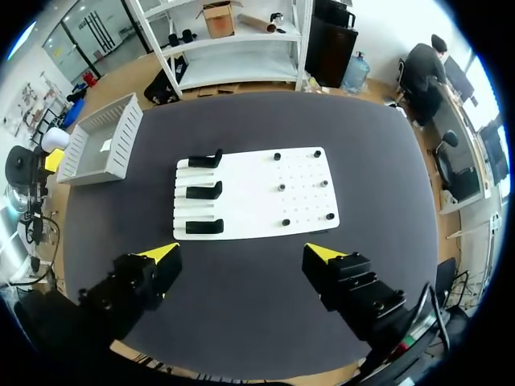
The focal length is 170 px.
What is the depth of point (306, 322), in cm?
21.8
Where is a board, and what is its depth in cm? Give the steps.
Position in the image: (257, 183)
Edges: (249, 152), (257, 237)
Size in the image = √((257 - 249)² + (237 - 152)²) = 85 px
Actual size ≈ 15.7 cm
Depth = focal length × actual size / size in the image = 170 × 15.7 / 85 = 31.4 cm
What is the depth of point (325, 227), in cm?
26.7
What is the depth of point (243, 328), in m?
0.223
